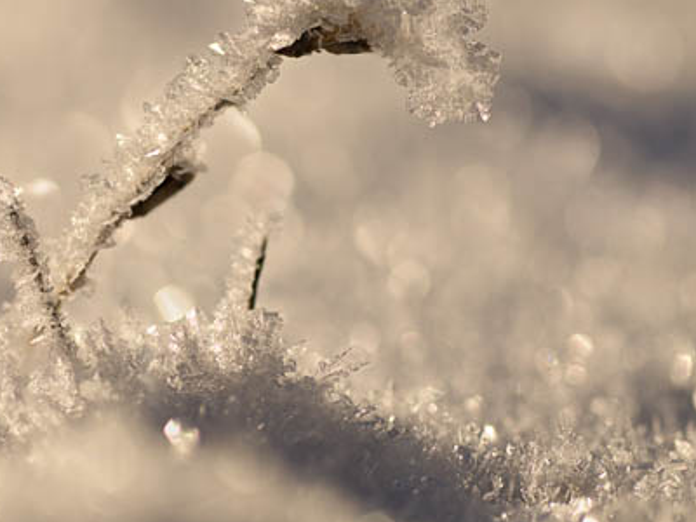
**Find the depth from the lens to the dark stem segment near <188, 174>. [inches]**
5.9 inches

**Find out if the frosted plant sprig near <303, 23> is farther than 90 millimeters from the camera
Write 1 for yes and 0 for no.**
1

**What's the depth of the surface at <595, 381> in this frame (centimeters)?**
18.1 centimeters

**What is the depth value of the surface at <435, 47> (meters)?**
0.136 meters

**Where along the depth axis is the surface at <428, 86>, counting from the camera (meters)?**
0.138 meters

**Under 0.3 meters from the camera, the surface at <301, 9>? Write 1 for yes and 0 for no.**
1

